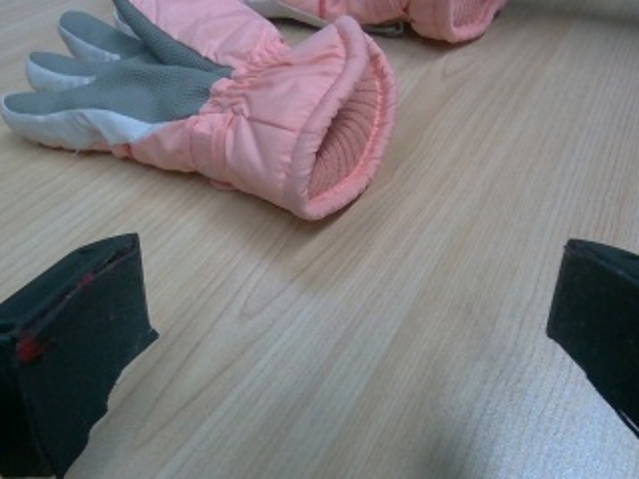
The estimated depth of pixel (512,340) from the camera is 5.5 inches.
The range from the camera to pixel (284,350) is 5.5 inches.
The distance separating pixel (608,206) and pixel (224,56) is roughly 7.0 inches.
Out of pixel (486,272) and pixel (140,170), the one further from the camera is pixel (140,170).
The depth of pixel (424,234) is 6.7 inches.
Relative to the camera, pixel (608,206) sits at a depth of 7.0 inches.
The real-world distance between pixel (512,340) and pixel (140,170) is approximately 6.8 inches.
